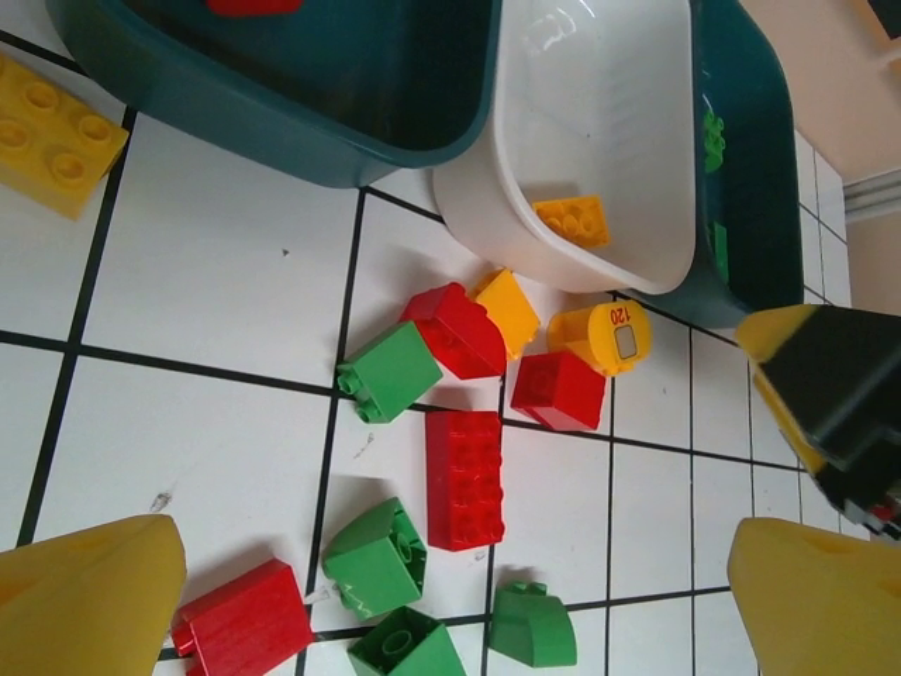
Query: Along the gripper's forward direction, how far do the fingertips have left to the long red brick (centimetres)? Tell me briefly.
Result: Looks like 13.7 centimetres.
Query: left/right distance from the fingertips to the long red brick
Use centimetres. Reply in plain English.
Result: 0.5 centimetres right to line up with the long red brick.
